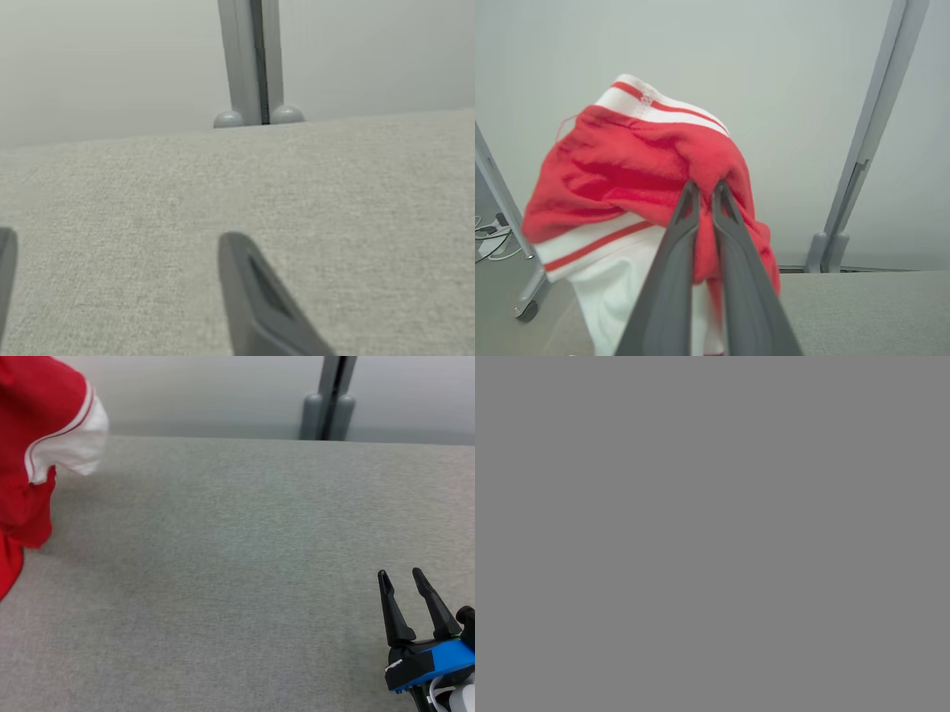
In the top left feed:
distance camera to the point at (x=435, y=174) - 11.5in.
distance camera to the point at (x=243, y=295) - 3.6in.
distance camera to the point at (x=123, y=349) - 7.8in.
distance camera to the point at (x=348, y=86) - 25.7in.
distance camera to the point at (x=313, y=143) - 13.5in.
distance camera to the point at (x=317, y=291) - 8.6in.
